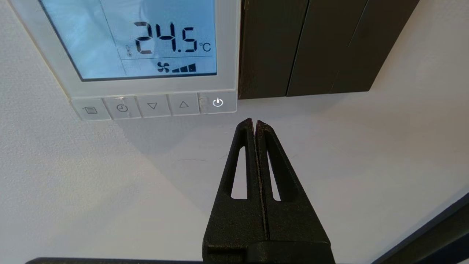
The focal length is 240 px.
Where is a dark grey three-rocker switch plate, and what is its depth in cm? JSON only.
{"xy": [311, 43], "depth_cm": 11.8}
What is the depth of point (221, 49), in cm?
10.9
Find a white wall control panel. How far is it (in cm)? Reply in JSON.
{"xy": [227, 43], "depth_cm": 10.7}
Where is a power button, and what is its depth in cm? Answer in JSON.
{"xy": [217, 102], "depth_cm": 13.0}
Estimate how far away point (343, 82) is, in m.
0.139
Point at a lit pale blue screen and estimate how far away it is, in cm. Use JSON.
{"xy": [139, 40], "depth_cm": 10.1}
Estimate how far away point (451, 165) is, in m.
0.234
